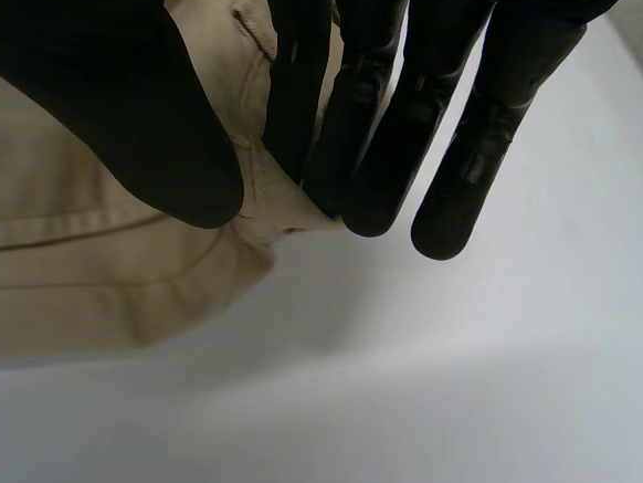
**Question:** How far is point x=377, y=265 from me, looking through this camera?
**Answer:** Approximately 20.2 cm.

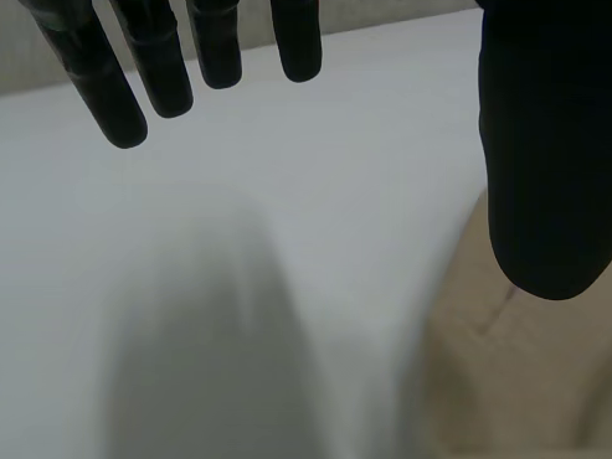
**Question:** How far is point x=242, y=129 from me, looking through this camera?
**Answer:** Approximately 43.4 cm.

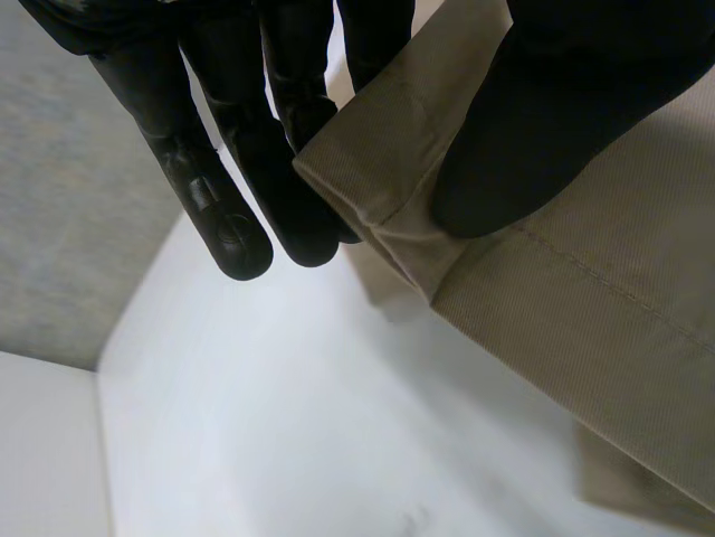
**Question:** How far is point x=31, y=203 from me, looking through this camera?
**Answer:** Approximately 56.1 cm.

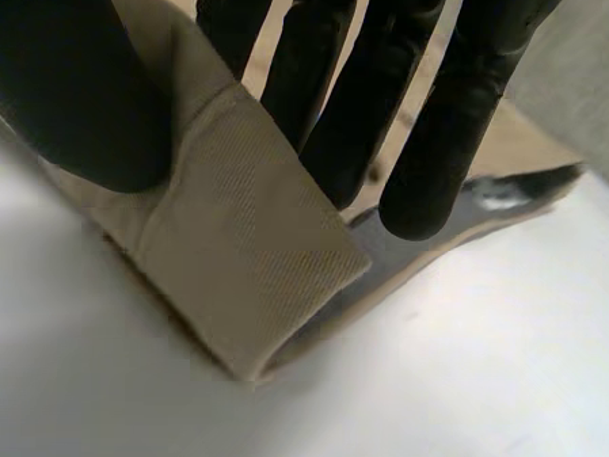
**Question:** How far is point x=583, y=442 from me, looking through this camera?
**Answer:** Approximately 19.4 cm.

